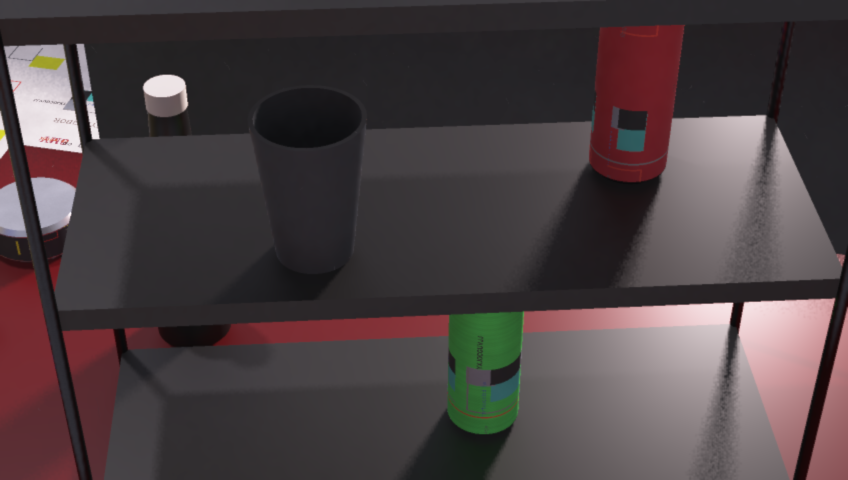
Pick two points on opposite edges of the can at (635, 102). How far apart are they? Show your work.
Actual size ≈ 5.1 cm
Opposite edges: (594, 99), (673, 106)
Size in the image = √((673 − 594)² + (106 − 99)²) = 79 px
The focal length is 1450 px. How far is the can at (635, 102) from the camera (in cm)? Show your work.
Distance = focal length × actual size / size in the image = 1450 × 5.1 / 79 = 93.6 cm
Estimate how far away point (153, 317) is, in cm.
88.7
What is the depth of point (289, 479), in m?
1.041
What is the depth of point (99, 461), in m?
1.076
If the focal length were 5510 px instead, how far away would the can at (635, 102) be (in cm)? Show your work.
Distance = focal length × actual size / size in the image = 5510 × 5.1 / 79 = 355.7 cm
